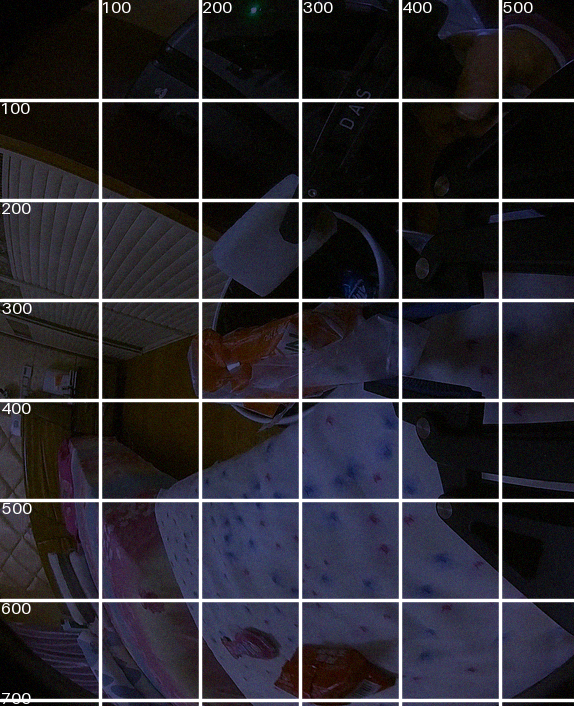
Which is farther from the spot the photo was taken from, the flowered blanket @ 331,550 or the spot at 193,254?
The spot at 193,254.
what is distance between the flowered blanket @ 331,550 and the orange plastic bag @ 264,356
About 13.2 cm.
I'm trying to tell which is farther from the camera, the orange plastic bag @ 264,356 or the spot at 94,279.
The spot at 94,279.
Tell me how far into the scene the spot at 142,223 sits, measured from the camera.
About 48.1 cm.
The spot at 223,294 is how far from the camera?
About 29.6 cm.
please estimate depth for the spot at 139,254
About 59.9 cm.
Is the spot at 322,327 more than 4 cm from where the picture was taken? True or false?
True.
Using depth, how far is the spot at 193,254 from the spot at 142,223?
About 16.5 cm.
